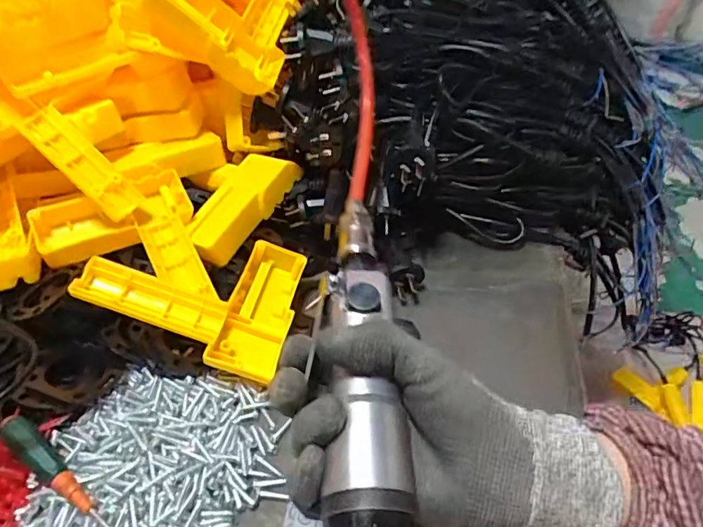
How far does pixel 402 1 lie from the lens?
0.472 meters

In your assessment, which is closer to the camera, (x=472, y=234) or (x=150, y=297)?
(x=150, y=297)

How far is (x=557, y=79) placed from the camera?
0.482m

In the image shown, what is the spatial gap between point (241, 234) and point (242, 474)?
19.4 centimetres

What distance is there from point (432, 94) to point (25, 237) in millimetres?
340

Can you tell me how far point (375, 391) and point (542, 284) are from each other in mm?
224

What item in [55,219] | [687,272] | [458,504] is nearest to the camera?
[458,504]

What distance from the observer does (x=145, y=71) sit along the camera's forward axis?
1.499 feet

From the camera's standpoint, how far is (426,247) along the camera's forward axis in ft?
1.519

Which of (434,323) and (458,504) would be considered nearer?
(458,504)

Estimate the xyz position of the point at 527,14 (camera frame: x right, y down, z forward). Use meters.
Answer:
(0.160, -0.227, 0.476)

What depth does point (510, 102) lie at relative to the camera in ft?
1.492

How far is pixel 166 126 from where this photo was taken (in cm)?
46.9

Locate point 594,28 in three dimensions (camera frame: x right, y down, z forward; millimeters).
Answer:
(236, -229, 509)

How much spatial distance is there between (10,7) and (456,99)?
354 millimetres

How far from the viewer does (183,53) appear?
1.402 feet

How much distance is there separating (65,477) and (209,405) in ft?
0.302

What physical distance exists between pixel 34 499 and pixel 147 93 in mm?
328

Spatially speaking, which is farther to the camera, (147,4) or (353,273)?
(147,4)

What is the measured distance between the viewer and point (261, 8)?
0.476 meters

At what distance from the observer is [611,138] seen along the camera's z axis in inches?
18.69

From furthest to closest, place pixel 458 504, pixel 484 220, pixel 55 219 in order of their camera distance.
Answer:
pixel 484 220, pixel 55 219, pixel 458 504

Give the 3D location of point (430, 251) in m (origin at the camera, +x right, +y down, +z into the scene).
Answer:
(0.070, -0.010, 0.462)
